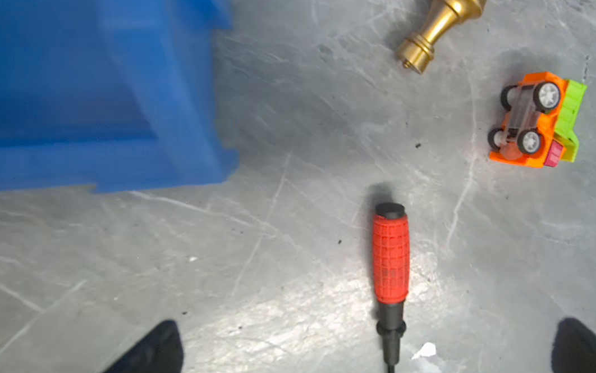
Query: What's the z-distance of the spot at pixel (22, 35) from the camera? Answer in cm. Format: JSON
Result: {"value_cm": 18.4}
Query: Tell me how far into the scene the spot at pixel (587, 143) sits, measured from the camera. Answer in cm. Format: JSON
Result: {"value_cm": 19.2}
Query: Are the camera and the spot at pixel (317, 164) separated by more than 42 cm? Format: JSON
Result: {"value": false}
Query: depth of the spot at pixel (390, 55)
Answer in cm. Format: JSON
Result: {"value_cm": 18.6}
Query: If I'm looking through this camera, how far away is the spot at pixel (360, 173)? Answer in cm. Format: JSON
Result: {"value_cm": 19.6}
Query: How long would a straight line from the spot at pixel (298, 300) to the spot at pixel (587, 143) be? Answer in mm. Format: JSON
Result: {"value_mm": 183}
